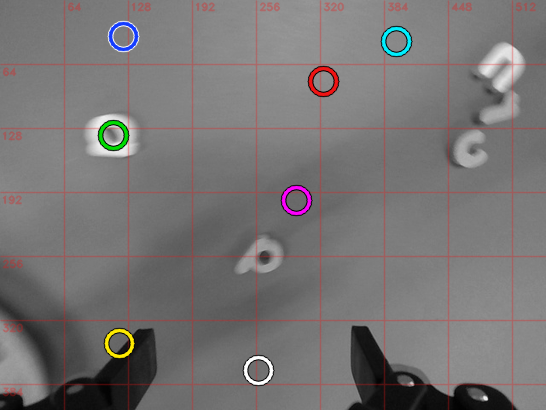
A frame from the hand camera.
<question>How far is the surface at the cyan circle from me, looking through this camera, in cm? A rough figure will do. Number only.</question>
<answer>21</answer>
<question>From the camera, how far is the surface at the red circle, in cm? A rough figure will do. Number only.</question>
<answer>21</answer>
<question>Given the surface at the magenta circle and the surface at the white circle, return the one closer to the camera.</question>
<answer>surface at the magenta circle</answer>
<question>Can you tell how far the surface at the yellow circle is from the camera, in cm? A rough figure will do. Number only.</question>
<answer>26</answer>
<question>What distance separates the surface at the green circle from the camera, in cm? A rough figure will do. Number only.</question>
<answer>21</answer>
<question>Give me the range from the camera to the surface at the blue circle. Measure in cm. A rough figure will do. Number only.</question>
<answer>19</answer>
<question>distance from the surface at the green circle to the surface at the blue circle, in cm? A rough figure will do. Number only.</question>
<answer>6</answer>
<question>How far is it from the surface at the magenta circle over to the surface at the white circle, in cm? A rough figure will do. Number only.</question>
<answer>15</answer>
